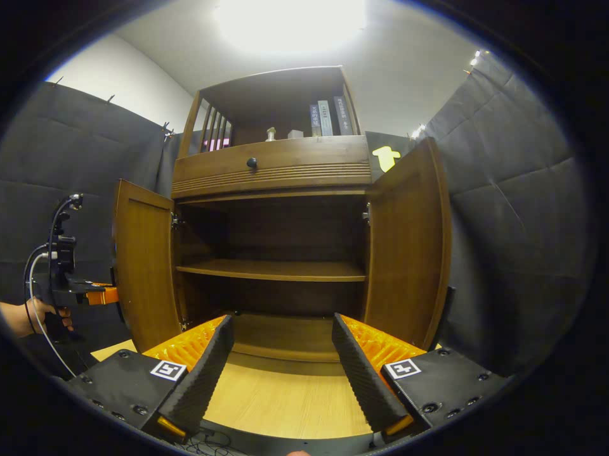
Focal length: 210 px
Q1. Give me the depth of point [304, 315]. (in centimeters)
A1. 86.9

Q2. the camera and point [148, 114] more than 270 centimetres apart?
A2. nope

Q3. distance camera point [164, 170]
(in centimeters)
A3. 117.8

Q4. Camera distance of point [134, 163]? (in centimeters)
A4. 93.1

Q5. Depth to point [349, 268], please. (in centimeters)
A5. 59.9

Q6. Is distance camera to point [427, 317] smaller than 10 centimetres?
A6. nope

